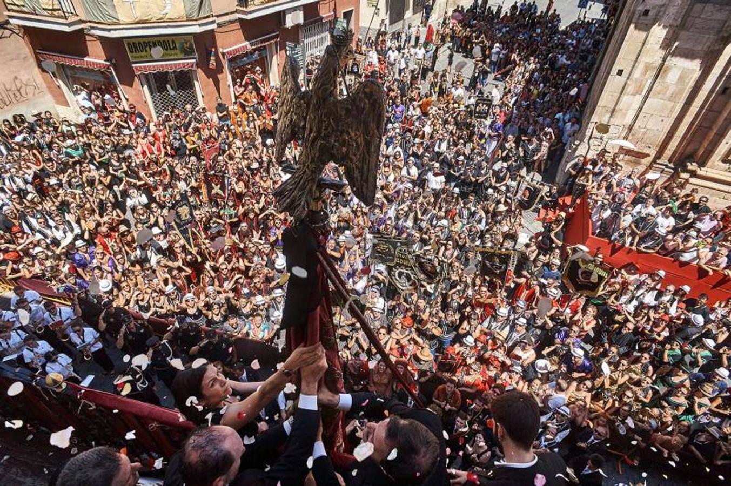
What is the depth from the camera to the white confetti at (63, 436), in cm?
406.6
